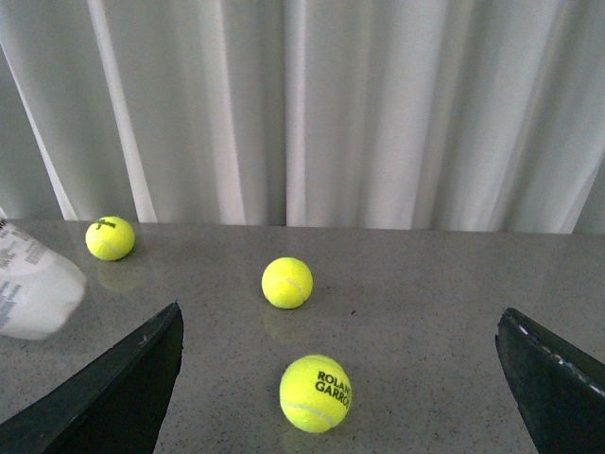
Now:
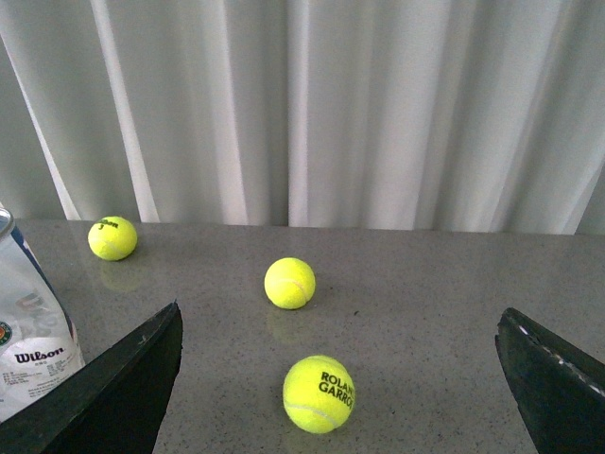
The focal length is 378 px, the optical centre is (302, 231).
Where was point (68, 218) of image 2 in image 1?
[66, 218]
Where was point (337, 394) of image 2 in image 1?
[333, 394]
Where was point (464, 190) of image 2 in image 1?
[462, 189]
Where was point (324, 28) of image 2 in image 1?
[321, 28]
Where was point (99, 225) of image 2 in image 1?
[97, 225]
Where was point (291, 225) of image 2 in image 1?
[289, 225]
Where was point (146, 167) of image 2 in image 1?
[143, 168]
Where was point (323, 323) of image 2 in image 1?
[321, 323]
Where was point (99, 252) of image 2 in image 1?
[96, 252]
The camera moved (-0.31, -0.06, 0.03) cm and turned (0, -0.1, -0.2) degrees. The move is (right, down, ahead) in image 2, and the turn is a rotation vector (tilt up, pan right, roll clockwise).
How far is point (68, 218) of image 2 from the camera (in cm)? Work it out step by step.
Match in image 1: (66, 218)
Lens distortion: small
Without the rotation = (66, 218) rotated by (0, 0.1, 0.2) degrees = (67, 217)
Parallax in x = 67 - 68 = -1 px, too small to triangulate
Depth ≈ 70.6 cm
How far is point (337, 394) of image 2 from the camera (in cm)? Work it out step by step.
Match in image 1: (333, 394)
Lens distortion: small
Without the rotation = (333, 394) rotated by (0, 0.1, 0.2) degrees = (333, 394)
Parallax in x = 333 - 337 = -4 px, too small to triangulate
Depth ≈ 32.6 cm
